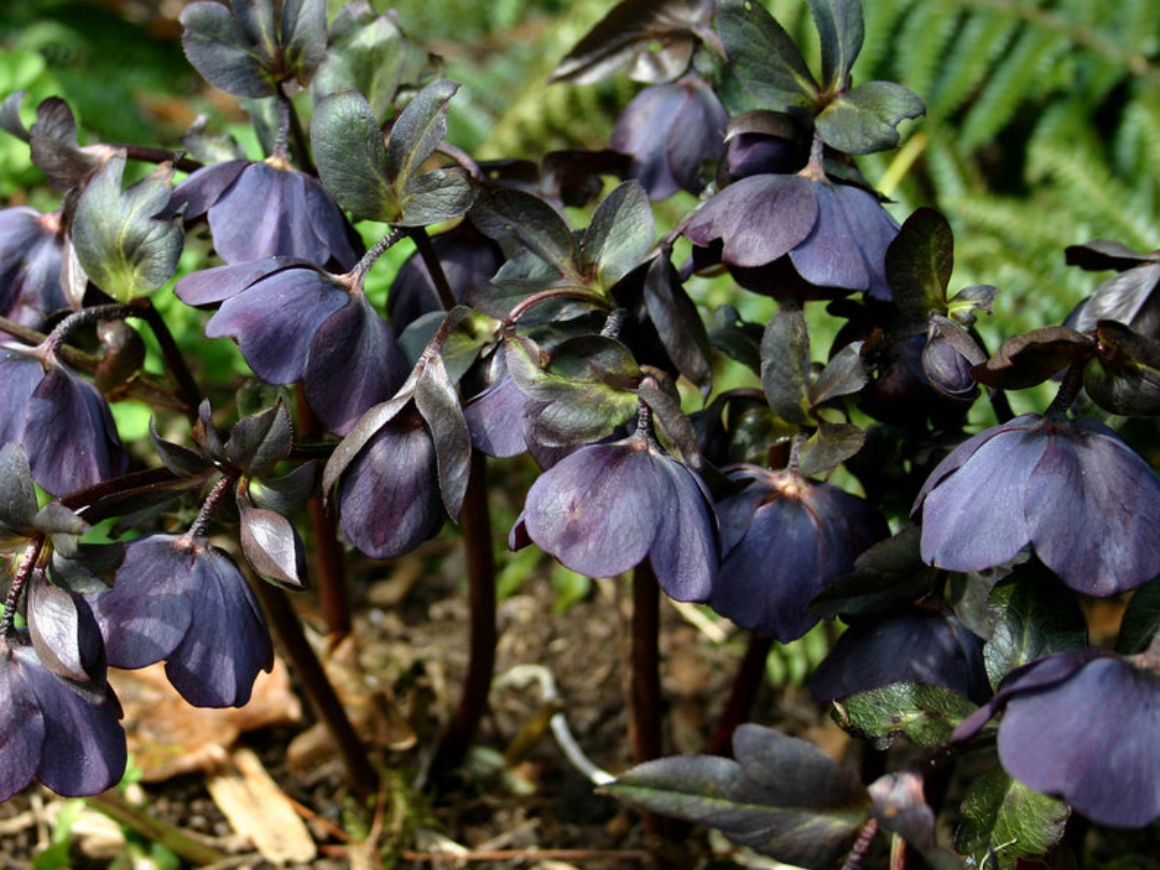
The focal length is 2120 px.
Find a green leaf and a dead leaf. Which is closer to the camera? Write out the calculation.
Green leaf: pixel (760, 796), depth ≈ 42.6 cm
Dead leaf: pixel (191, 725), depth ≈ 64.6 cm
Compare the depths: 42.6 < 64.6
Closer: green leaf
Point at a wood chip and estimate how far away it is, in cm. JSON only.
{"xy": [261, 809], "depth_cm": 63.0}
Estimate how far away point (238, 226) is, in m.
0.48
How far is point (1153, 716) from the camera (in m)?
0.41
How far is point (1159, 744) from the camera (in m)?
0.41
